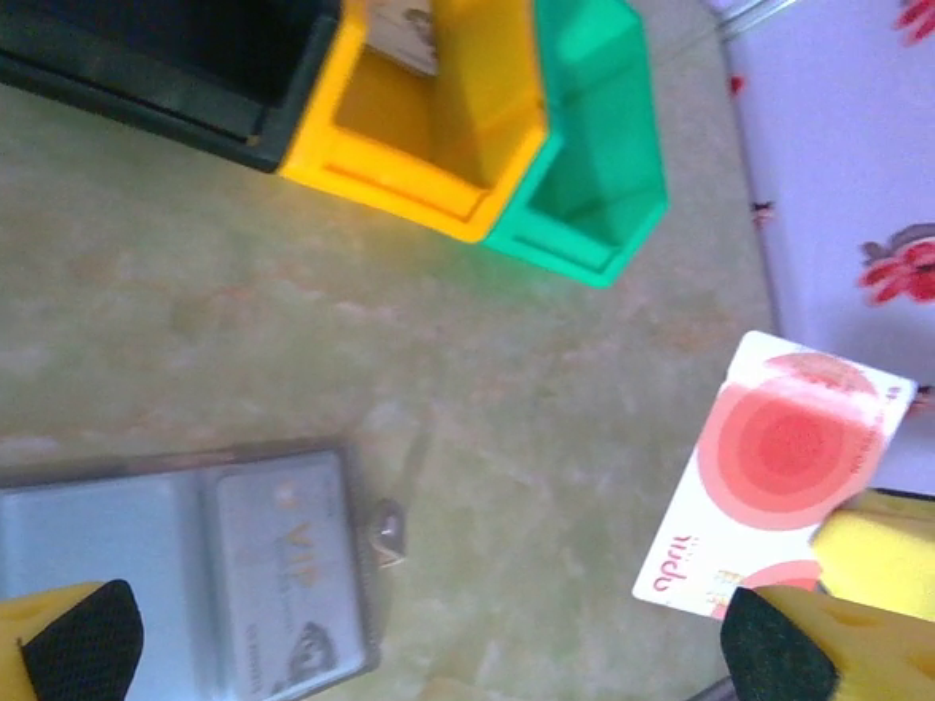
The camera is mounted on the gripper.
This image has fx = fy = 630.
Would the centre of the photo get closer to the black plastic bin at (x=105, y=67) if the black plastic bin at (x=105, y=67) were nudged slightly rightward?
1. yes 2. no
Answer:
1. yes
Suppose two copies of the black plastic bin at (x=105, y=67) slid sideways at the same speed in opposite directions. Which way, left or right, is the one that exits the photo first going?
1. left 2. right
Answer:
1. left
